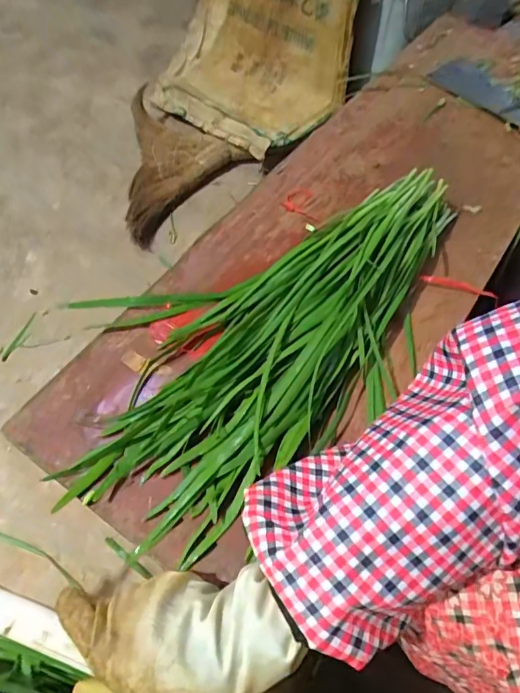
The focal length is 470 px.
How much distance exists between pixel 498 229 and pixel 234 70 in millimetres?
1211

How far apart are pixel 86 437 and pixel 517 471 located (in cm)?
31.5

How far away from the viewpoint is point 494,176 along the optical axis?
0.596 metres

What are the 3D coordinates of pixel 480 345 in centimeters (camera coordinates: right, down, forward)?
(11.3, -0.1, 24.4)

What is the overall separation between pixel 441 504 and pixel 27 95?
163.3 centimetres

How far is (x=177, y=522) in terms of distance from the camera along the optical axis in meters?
0.359

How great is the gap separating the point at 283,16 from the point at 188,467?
5.348 ft

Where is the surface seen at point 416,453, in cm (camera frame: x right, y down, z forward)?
(8.2, 5.6, 24.9)

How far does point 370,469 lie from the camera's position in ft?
0.848

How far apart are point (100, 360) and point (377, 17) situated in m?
1.656

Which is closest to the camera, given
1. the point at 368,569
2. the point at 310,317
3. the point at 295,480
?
the point at 368,569

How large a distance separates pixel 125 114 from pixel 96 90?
0.097m

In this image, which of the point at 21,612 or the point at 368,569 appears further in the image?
the point at 21,612

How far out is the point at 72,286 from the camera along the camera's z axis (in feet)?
3.117

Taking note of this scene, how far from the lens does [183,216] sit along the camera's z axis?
109.4 cm

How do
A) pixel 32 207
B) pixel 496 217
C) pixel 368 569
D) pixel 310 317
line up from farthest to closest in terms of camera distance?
1. pixel 32 207
2. pixel 496 217
3. pixel 310 317
4. pixel 368 569

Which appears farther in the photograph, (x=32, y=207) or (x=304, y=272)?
(x=32, y=207)

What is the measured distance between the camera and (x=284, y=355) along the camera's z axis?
0.407 m

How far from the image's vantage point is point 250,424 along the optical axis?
15.27 inches

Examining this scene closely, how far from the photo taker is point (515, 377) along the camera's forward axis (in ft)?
0.727

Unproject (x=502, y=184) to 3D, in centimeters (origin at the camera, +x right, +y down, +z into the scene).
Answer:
(30.0, -20.1, 58.8)

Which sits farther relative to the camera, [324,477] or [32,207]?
[32,207]

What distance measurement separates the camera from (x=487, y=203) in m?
0.562
